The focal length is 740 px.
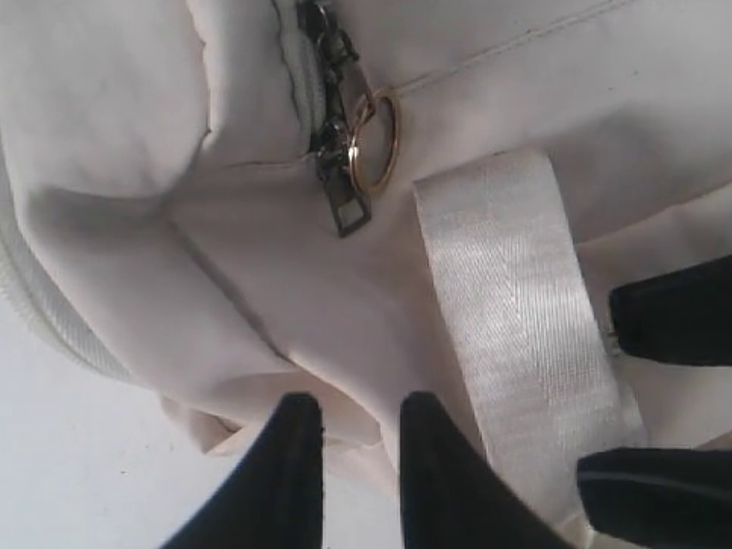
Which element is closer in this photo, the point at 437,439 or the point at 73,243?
the point at 437,439

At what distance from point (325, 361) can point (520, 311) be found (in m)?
0.052

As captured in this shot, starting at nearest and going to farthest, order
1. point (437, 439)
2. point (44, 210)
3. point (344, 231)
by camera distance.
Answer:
point (437, 439)
point (44, 210)
point (344, 231)

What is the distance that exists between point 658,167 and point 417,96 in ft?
0.244

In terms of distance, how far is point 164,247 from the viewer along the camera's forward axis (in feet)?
0.551

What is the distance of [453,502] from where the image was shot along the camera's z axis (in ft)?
0.277

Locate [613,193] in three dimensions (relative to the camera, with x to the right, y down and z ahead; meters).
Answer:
(0.073, -0.024, 0.222)

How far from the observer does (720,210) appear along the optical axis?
8.81 inches

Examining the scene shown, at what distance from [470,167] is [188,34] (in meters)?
0.081

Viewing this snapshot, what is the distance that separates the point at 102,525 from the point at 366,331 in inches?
5.84

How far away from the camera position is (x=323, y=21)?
0.579 ft

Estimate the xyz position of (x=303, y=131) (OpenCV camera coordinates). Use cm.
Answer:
(-1.5, -3.5, 18.1)

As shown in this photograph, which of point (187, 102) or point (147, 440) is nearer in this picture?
point (187, 102)

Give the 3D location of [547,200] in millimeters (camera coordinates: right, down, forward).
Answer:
(47, -19, 195)

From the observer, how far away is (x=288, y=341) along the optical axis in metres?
0.178

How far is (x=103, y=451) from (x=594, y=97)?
0.695ft

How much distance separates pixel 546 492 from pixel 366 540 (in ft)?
0.336

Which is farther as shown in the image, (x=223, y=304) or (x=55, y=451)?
(x=55, y=451)

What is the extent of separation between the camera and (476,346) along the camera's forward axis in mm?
193

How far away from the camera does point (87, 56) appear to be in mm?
161

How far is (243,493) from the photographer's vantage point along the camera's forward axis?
0.283 ft

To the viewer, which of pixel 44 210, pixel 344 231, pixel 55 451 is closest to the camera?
pixel 44 210

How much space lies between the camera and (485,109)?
0.213 meters
